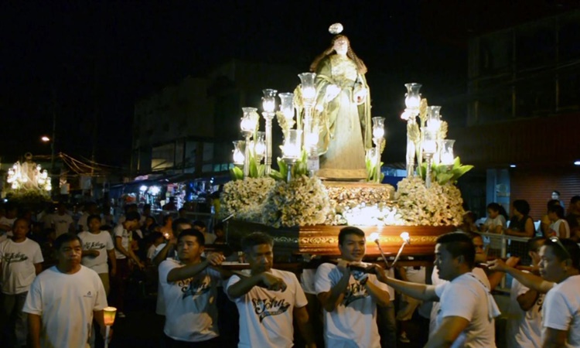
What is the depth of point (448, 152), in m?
7.35
